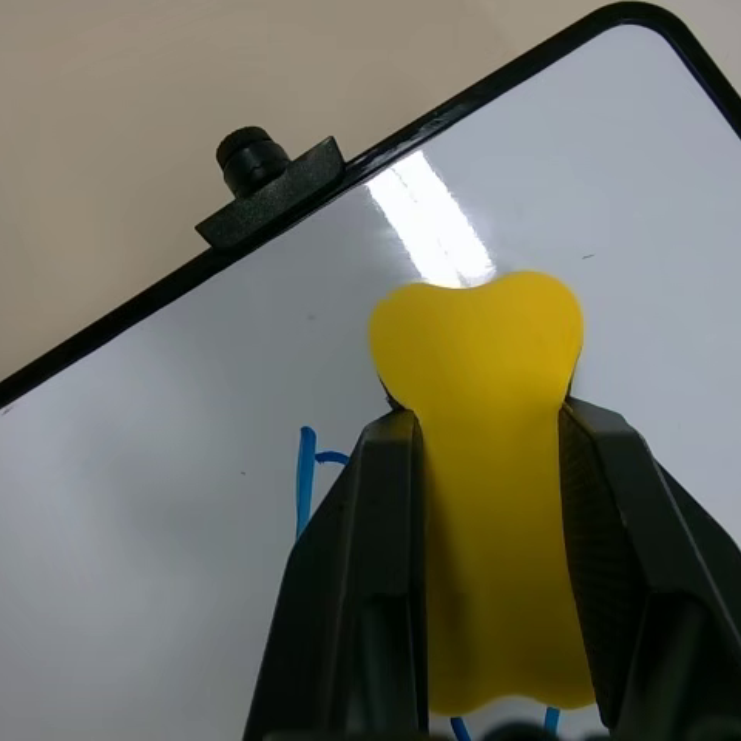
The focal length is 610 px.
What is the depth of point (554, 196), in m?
0.116
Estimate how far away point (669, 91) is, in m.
0.117
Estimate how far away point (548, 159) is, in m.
0.117
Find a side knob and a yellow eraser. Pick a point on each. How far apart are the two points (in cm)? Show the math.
Side knob: at (260, 153), depth ≈ 10.7 cm
Yellow eraser: at (480, 463), depth ≈ 9.6 cm
Gap in the image plane ≈ 6.5 cm
Depth gap = 10.7 − 9.6 = 1.1 cm
Straight-line distance = √(gap in the image plane² + depth gap²) = √(6.5² + 1.1²) = 6.6 cm
